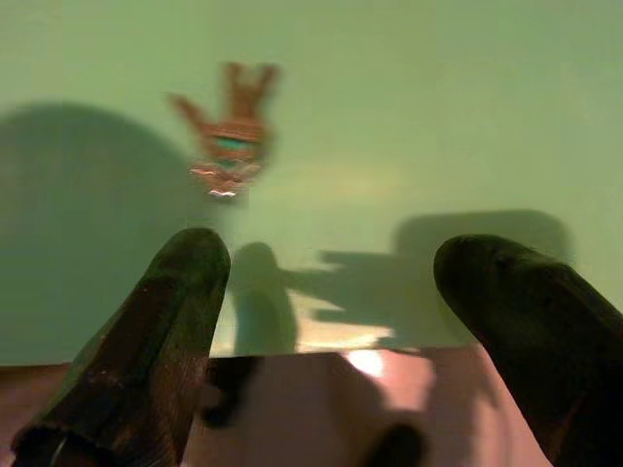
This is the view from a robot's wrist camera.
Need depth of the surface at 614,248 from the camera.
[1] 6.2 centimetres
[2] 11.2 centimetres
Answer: 2
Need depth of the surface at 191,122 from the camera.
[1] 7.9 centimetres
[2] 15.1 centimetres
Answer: 2
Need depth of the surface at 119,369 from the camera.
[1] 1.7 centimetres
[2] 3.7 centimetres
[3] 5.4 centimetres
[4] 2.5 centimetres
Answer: 3
